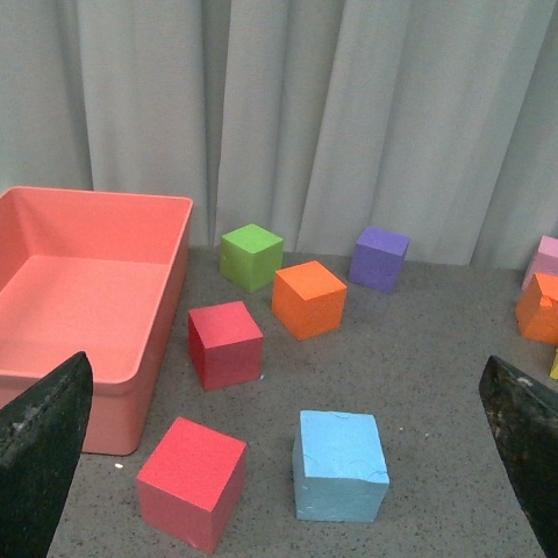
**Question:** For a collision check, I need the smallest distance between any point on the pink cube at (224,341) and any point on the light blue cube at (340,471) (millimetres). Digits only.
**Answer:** 95

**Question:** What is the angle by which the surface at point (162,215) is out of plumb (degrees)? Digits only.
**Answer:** 0

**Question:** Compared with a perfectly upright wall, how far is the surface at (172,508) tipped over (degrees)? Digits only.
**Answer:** 0

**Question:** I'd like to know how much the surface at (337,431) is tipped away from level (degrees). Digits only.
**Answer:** 2

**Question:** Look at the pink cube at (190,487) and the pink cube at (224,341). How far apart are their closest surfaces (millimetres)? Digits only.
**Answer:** 86

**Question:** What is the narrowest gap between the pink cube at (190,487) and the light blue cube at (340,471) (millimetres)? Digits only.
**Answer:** 39

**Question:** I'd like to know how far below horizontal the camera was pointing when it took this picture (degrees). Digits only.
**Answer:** 32

